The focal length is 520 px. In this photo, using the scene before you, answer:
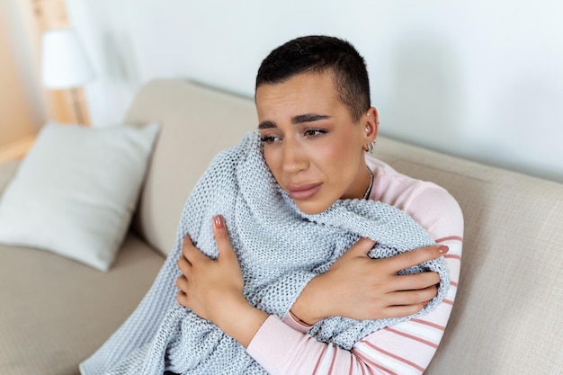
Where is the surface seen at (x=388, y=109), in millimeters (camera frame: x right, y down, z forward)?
(275, -200, 1333)

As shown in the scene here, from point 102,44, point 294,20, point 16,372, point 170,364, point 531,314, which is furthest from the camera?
point 102,44

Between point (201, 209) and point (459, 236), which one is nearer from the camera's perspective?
point (459, 236)

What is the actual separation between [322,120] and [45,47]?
199 centimetres

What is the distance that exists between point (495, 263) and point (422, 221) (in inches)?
6.0

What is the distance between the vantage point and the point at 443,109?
3.93 feet

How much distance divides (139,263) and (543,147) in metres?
1.22

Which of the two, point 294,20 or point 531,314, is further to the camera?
point 294,20

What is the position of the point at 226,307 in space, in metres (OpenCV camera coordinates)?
(-0.10, 0.21, 0.93)

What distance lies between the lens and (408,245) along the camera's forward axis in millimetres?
833

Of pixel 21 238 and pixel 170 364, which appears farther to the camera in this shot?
pixel 21 238

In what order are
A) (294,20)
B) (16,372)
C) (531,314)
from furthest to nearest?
1. (294,20)
2. (16,372)
3. (531,314)

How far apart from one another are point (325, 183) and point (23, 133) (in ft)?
11.6

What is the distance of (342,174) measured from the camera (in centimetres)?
88

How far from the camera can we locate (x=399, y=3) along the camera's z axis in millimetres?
1205

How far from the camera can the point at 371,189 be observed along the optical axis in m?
1.00

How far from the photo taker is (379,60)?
130cm

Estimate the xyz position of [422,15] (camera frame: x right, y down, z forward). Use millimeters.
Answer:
(315, -384, 1166)

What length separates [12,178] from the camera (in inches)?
76.8

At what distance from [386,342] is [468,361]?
171 mm

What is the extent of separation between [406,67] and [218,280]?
0.68 metres

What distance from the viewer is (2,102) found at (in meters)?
3.59

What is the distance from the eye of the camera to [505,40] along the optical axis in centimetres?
104
